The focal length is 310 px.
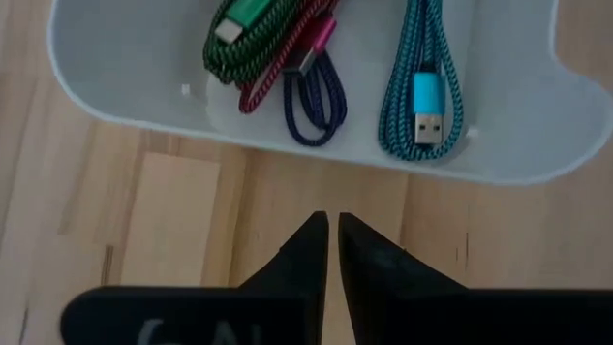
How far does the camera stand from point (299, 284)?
60 millimetres

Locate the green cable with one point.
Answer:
(239, 42)

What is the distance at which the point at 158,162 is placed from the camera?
162mm

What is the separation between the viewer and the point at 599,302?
0.035 m

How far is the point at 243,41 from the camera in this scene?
0.362 feet

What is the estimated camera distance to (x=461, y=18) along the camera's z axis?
0.154m

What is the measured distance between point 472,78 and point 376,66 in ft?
0.148

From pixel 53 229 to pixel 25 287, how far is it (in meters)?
0.033

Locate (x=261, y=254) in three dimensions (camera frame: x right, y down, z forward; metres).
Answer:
(-0.022, 0.040, 0.155)

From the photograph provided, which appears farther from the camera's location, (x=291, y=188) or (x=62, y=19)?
(x=291, y=188)

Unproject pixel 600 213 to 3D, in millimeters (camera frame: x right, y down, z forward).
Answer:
(138, 19, 145)

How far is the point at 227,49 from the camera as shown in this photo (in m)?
0.111

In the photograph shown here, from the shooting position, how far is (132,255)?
0.159 metres

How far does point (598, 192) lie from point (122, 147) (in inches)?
9.30

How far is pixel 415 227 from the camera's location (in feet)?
0.493

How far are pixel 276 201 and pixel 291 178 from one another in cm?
1.3

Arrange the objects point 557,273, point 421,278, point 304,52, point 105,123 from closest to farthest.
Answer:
point 421,278, point 304,52, point 557,273, point 105,123
